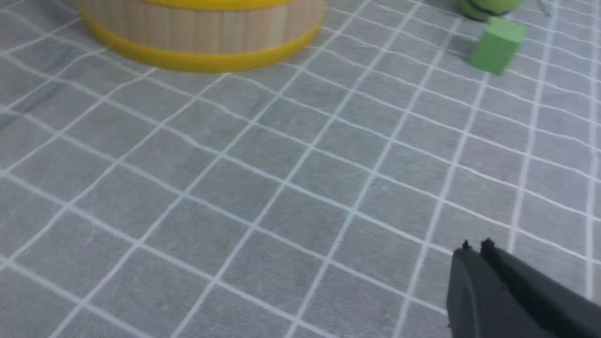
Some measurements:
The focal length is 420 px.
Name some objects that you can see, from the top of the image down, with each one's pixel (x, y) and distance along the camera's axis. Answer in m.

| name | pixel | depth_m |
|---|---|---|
| wooden bowl with yellow rim | [194, 35] | 0.319 |
| green block | [496, 49] | 0.378 |

